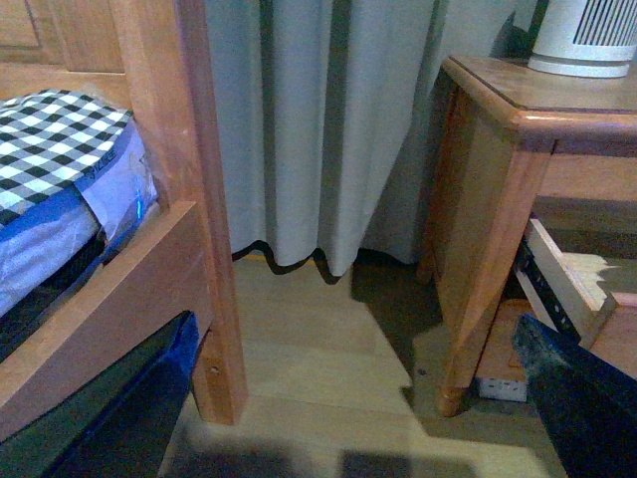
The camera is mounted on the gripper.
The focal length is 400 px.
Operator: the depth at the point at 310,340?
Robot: 78.7 cm
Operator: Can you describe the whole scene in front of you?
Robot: You are looking down at a bare, tan floor between a wooden bed frame on the left and a wooden cabinet-like piece of furniture on the right. Blue-grey curtains hang at the back, and checkered and blue bedding lies on the bed. A white ridged object sits on top of the furniture, and the dark fingers of your gripper show at the lower edges.
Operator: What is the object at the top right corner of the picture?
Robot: It is a white, rounded object with vertical slats or ridges around its side.
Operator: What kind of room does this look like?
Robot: A bedroom
